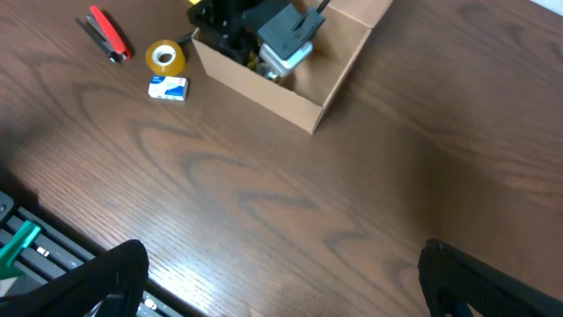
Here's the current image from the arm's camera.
Pointing the fingers straight at the tape roll at column 164, row 57 calls for a shift of 18.2 centimeters left and 2.8 centimeters up.
Seen from the camera, the tape roll at column 164, row 57 lies at a depth of 44.7 centimeters.
